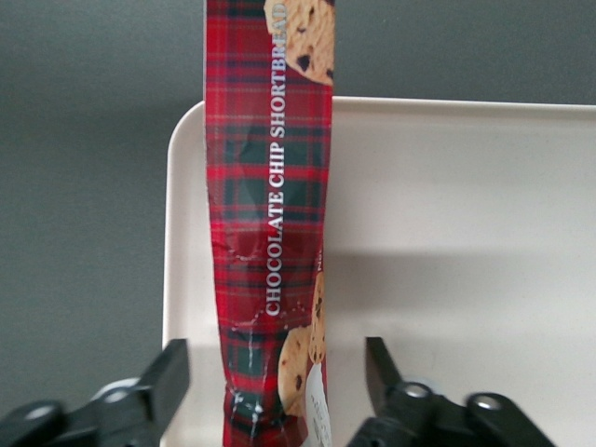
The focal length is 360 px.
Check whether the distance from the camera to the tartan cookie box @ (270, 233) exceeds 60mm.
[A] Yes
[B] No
A

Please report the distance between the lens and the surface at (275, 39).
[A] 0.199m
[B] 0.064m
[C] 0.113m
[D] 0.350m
C

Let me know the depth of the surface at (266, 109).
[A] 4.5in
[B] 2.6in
A

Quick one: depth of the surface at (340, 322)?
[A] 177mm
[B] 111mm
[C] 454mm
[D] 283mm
A

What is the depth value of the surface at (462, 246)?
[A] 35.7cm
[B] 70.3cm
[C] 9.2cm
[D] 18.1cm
D

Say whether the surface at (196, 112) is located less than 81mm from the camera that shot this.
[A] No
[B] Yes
A

